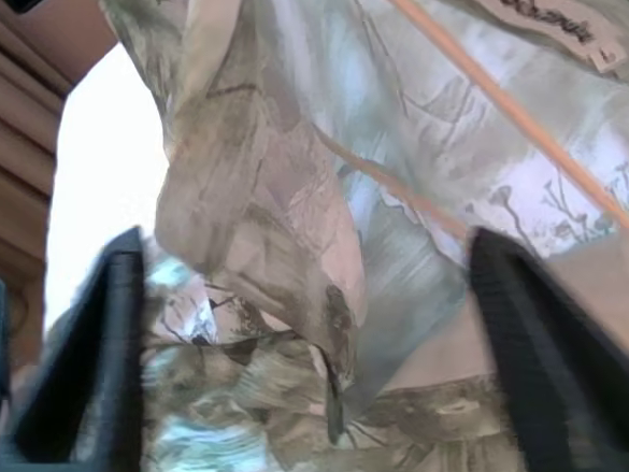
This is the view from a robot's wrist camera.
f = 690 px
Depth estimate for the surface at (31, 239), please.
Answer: 1.692 m.
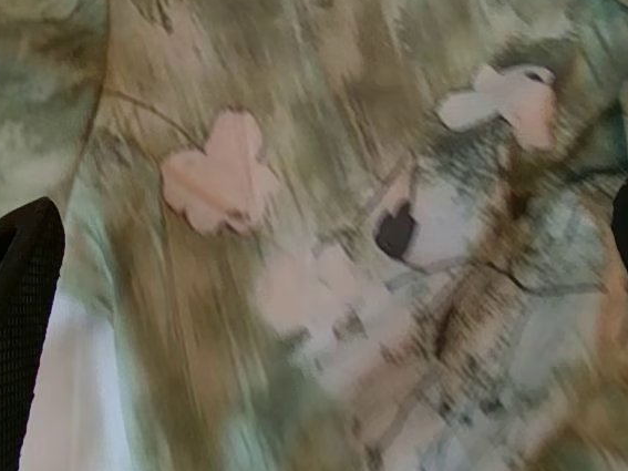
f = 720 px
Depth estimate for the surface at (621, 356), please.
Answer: 0.268 m.
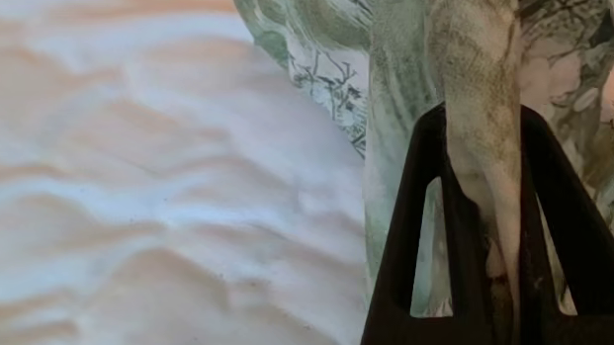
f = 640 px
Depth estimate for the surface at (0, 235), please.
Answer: 0.344 m.
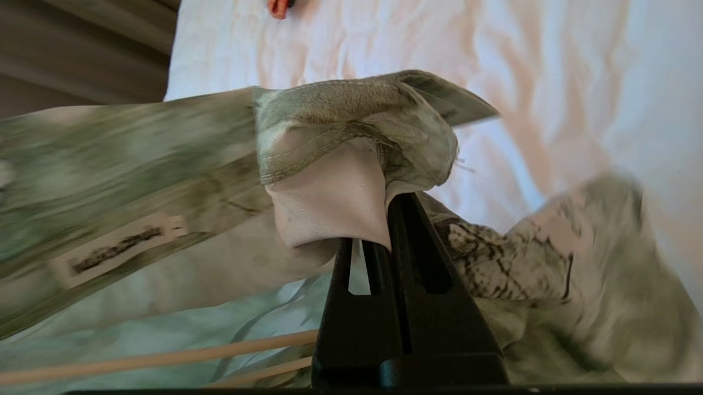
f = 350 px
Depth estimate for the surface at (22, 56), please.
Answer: 1.042 m.
